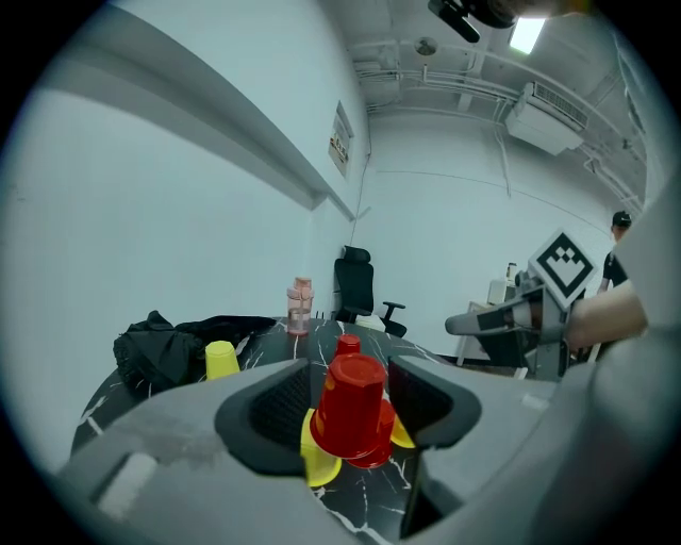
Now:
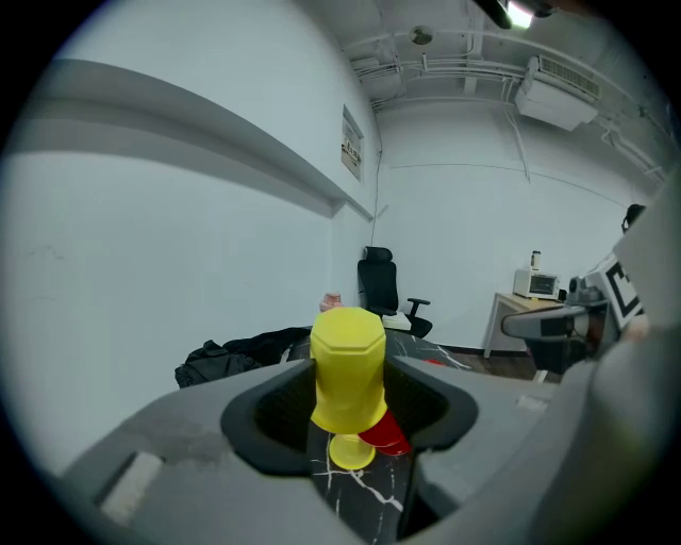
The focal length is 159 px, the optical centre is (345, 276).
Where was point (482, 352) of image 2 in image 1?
[455, 360]
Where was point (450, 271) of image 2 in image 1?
[427, 277]
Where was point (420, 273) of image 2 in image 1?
[397, 276]
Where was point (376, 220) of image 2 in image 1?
[357, 221]
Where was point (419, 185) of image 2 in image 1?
[403, 191]
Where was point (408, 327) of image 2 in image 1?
[382, 329]
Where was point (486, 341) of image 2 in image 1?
[460, 348]
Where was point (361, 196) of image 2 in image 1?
[345, 193]
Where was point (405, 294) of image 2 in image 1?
[381, 297]
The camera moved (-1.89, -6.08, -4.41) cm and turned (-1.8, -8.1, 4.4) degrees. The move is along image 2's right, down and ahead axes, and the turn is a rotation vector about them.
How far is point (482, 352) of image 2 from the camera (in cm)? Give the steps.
Same point in image 1: (455, 360)
Lens distortion: too large to triangulate
Estimated depth ≈ 140.8 cm
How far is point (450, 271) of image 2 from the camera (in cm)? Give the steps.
Same point in image 1: (427, 277)
Lens distortion: too large to triangulate
Estimated depth ≈ 151.2 cm
